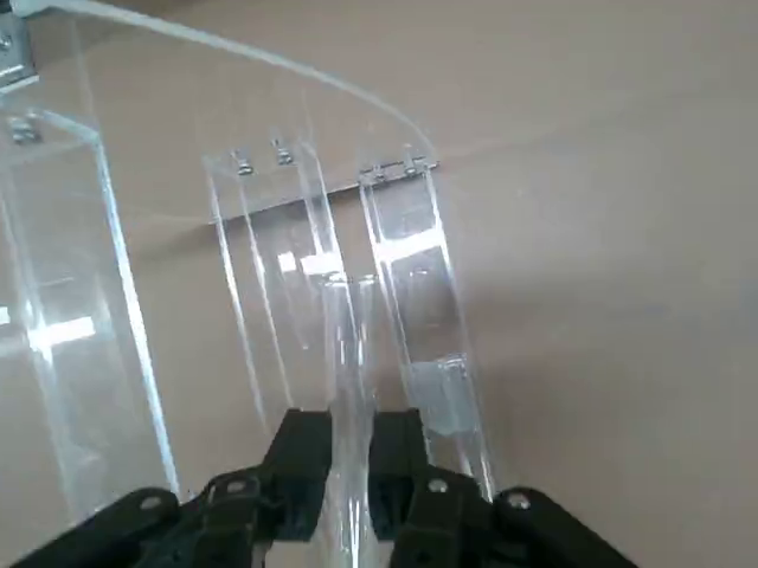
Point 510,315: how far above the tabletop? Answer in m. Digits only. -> 0.000
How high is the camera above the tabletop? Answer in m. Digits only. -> 0.298
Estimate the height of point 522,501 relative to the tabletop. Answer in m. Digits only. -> 0.198
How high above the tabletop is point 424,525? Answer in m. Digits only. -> 0.211
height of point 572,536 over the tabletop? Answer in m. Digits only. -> 0.208
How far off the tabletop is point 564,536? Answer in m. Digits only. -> 0.209
